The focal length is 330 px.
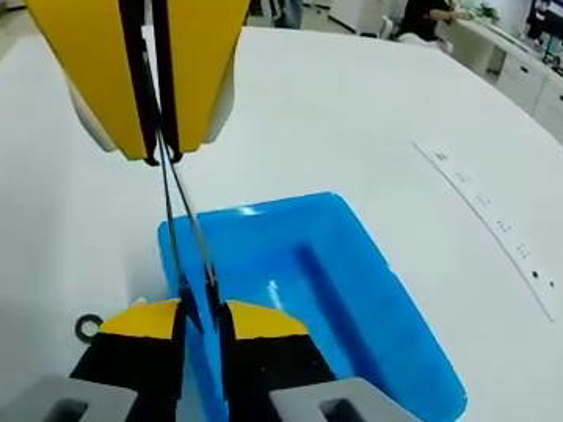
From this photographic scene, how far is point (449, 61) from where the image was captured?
0.839 meters

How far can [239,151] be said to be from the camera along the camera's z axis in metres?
0.321

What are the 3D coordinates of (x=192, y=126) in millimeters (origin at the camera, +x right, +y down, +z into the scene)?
(-16, -15, 56)

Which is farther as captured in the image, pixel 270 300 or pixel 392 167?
pixel 392 167

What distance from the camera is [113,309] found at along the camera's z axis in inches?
7.15

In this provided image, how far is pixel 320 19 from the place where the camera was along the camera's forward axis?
3755 mm

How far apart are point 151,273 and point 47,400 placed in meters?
0.166

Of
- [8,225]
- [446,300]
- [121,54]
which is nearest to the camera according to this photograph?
[121,54]

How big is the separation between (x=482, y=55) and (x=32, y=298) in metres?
3.736

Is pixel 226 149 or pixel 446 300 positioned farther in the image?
pixel 226 149

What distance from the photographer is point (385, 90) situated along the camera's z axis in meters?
0.526

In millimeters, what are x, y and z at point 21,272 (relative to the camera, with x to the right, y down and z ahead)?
(-171, 51, 173)

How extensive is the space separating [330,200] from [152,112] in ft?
0.568

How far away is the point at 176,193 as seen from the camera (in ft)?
0.863

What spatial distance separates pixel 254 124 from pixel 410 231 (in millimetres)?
202

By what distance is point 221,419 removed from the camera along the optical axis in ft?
0.501

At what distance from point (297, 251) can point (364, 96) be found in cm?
33.8

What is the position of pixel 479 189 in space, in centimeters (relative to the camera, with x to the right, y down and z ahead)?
(25.7, -1.5, 37.3)

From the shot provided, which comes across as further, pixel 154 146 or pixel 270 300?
pixel 270 300

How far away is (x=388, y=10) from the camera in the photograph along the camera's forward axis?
3250mm

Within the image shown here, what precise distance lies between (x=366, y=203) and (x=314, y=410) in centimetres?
26.3

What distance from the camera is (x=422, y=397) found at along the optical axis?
157 mm

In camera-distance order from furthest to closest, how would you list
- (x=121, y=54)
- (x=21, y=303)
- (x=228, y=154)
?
(x=228, y=154) → (x=21, y=303) → (x=121, y=54)
